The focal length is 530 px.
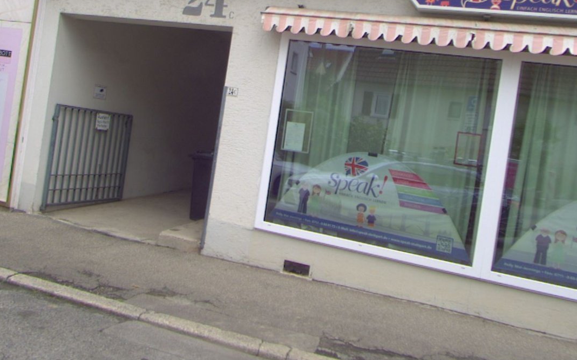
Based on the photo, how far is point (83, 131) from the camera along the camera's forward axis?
298 inches

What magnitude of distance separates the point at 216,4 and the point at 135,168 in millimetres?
3951

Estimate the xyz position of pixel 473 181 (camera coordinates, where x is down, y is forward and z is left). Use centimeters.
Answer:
(1, 549, -187)

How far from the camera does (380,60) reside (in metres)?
5.68

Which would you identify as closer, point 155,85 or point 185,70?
point 155,85

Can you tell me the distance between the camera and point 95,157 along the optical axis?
8.06 metres

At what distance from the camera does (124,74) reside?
8.32 meters

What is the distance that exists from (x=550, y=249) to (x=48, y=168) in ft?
19.9

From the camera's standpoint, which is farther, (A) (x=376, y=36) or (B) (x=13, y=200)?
(B) (x=13, y=200)

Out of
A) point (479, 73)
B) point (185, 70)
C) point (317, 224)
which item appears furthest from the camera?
point (185, 70)

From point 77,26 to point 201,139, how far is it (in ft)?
14.6

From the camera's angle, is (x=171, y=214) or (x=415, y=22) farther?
(x=171, y=214)

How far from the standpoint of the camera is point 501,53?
5.22 meters

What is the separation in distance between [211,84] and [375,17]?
6430mm

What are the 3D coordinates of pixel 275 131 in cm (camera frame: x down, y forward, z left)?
(-53, 594, 15)

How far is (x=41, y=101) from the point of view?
272 inches

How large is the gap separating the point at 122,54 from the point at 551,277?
259 inches

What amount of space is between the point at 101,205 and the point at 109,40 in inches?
96.5

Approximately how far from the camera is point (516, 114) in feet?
16.9

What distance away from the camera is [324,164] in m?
5.88

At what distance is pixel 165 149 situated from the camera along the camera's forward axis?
9962 mm

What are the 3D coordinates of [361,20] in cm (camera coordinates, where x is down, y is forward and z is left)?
(-156, 533, -73)

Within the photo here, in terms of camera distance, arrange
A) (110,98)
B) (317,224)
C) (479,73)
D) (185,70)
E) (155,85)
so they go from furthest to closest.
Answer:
(185,70), (155,85), (110,98), (317,224), (479,73)
